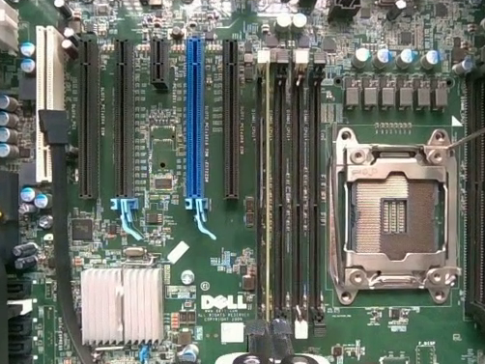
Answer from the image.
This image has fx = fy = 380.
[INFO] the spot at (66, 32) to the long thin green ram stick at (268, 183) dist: 140 millimetres
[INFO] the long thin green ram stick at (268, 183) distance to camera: 220 millimetres
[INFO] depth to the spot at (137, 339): 209 millimetres
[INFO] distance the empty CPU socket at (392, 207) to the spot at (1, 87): 239 millimetres
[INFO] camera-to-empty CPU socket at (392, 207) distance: 221 millimetres
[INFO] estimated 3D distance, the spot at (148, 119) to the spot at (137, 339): 126 millimetres
